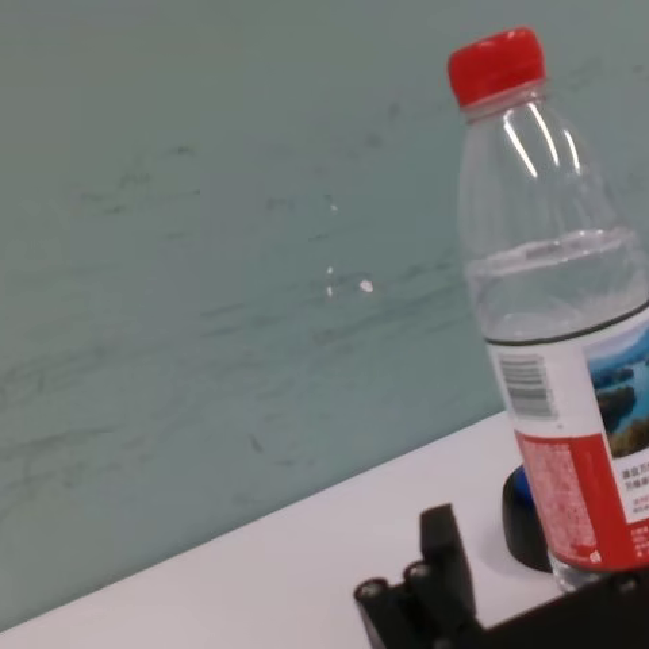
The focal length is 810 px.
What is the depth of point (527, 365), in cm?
28.4
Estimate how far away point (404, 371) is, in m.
0.582
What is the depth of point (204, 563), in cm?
50.3
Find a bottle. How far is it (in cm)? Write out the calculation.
Location: (556, 267)
Endpoints: (480, 328), (648, 276)
Span in the image = √((648 - 480)² + (328 - 276)²) = 176 px
Actual span ≈ 6.2 cm
Distance = focal length · actual span / span in the image = 810 · 6.2 / 176 = 28.5 cm
